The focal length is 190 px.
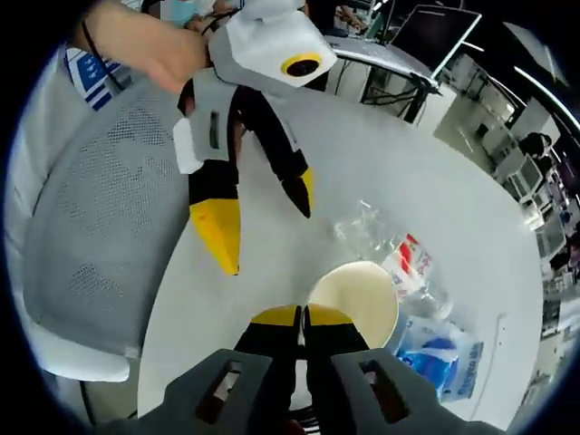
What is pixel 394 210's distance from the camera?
253 millimetres

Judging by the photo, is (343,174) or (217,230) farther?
(343,174)

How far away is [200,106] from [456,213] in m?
0.405

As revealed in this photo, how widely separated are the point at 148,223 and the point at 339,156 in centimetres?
28.9

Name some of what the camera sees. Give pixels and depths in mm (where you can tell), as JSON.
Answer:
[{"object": "grey mesh chair", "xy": [86, 245]}, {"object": "bottle", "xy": [406, 261], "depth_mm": 160}, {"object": "cup", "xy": [361, 294], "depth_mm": 123}]

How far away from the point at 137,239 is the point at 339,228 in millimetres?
246

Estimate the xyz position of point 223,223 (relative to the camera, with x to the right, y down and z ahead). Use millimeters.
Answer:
(-42, 1, 99)

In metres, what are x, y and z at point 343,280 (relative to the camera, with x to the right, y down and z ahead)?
(0.030, 0.040, 0.123)

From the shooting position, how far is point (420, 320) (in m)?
0.167

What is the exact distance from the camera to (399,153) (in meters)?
0.320

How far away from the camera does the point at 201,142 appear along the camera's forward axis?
0.282 feet

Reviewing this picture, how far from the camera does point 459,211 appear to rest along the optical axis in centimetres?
27.8

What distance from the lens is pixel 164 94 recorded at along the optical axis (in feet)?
0.483

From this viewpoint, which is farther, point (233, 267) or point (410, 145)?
point (410, 145)

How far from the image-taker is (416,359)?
14.0 cm

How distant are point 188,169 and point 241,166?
176mm

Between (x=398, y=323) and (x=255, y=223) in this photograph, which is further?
(x=255, y=223)

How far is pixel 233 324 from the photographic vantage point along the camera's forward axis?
16.6cm
